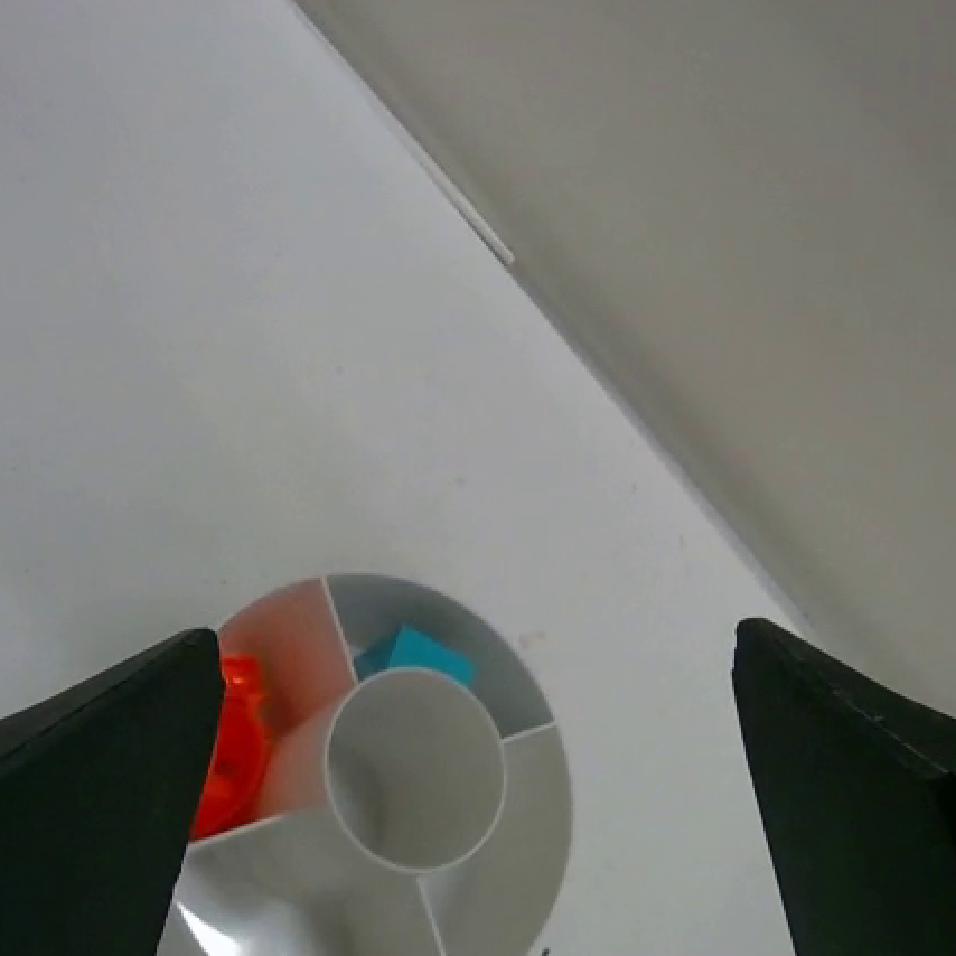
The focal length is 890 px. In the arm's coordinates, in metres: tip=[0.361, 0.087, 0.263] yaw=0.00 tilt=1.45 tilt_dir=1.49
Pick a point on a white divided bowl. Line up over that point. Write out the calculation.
White divided bowl: at (392, 883)
Where the gripper would land: (223, 823)
Offset right in the image ≈ 0.050 m
Offset up in the image ≈ -0.013 m
Image right, in the arm's axes = (cos(yaw), sin(yaw)) = (cos(0.00), sin(0.00)) = (1.000, 0.000)
Image up, in the arm's axes = (-sin(yaw), cos(yaw)) = (0.000, 1.000)
Move = offset right · image right + offset up · image up = 0.050 · (1.000, 0.000) + (-0.013) · (0.000, 1.000) = (0.050, -0.013) m
Goal = tip + move = (0.361, 0.087) + (0.050, -0.013) = (0.411, 0.074) m
Length of the move = √(0.050² + (-0.013)²) = 0.052 m
Already lined up (within 0.02 m)? 0.052 ≥ 0.02, so no
